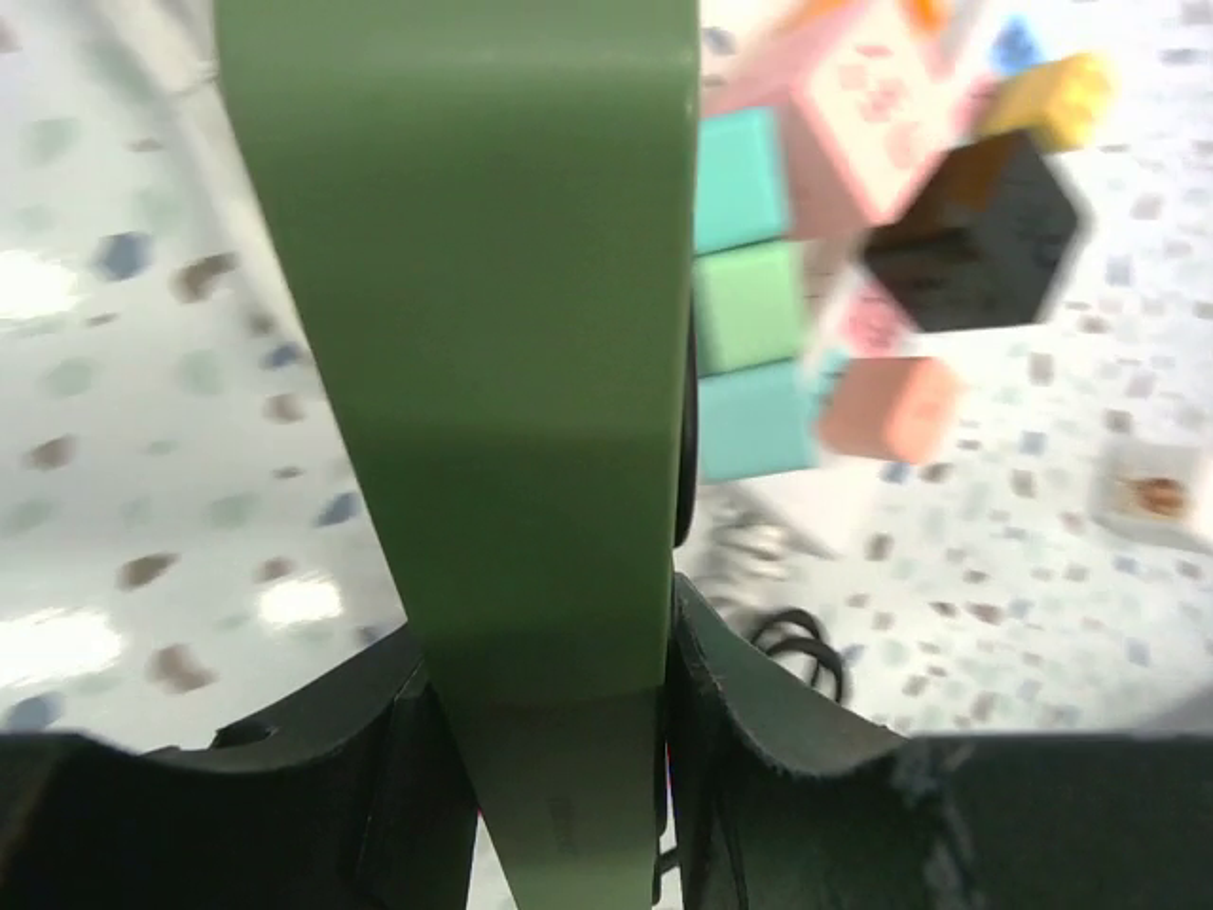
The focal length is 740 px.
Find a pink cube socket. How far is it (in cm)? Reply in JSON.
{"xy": [848, 84], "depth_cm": 24.0}
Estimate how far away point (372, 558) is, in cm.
27.0
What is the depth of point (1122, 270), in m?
0.482
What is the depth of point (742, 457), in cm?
26.9
